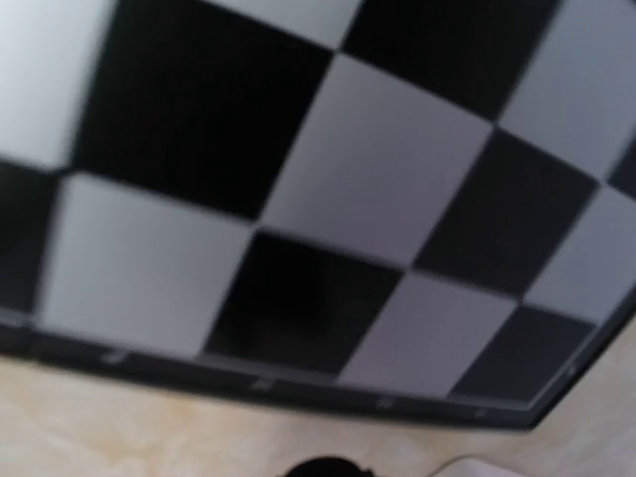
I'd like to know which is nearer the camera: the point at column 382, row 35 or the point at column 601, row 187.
point at column 382, row 35

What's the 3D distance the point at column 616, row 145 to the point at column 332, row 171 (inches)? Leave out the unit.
2.4

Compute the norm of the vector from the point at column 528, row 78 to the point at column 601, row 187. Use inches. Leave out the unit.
1.3

